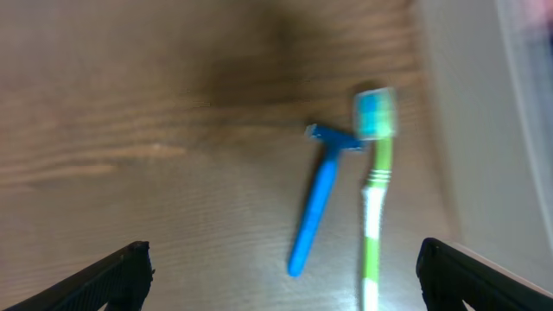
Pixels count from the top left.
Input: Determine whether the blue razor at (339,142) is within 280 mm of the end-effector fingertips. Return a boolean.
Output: true
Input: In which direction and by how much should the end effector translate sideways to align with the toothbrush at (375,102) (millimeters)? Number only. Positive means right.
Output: 70
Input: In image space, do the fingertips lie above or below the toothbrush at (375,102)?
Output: below
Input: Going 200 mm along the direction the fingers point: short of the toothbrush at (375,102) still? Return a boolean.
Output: false
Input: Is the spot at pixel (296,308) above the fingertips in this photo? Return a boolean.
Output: false
